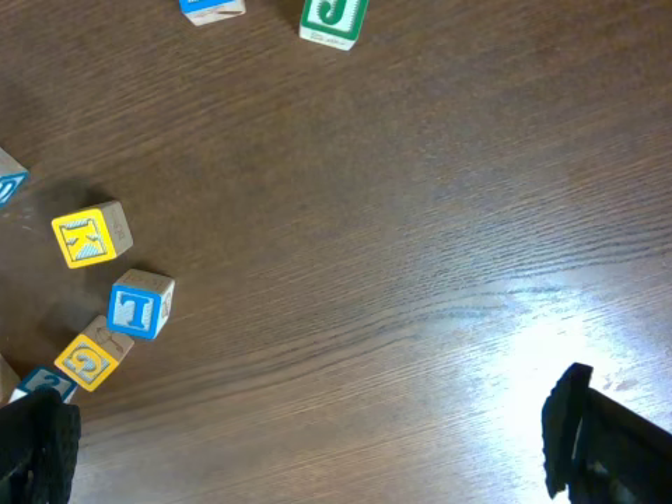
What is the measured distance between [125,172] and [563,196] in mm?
275

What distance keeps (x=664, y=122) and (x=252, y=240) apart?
260 millimetres

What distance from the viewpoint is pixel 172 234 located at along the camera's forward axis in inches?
11.13

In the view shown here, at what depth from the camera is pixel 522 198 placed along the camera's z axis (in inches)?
11.74

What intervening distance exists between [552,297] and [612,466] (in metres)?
0.259

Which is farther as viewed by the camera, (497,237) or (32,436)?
(497,237)

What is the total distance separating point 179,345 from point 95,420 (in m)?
0.090

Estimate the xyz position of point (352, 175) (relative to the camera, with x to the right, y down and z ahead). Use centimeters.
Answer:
(0.9, -4.7, 28.4)

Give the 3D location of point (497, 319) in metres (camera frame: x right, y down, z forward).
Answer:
(0.108, 0.046, 0.319)

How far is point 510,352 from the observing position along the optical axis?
327 mm

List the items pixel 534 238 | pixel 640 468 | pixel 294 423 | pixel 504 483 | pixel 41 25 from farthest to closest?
pixel 504 483
pixel 294 423
pixel 534 238
pixel 41 25
pixel 640 468

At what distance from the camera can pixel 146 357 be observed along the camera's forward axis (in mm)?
304

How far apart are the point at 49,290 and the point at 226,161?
0.148m

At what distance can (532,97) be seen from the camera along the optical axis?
282 mm

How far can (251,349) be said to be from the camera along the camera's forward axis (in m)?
0.309

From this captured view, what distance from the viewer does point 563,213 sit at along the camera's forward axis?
304 mm

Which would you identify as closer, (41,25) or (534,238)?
(41,25)

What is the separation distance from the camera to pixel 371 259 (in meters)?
0.300

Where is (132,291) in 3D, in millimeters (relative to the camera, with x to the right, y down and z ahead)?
(-121, 24, 259)

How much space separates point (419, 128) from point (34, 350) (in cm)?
29.7

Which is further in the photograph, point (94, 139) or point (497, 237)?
point (497, 237)

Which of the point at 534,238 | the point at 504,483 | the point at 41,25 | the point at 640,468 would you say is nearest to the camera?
the point at 640,468

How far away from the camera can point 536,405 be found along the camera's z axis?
34.0cm
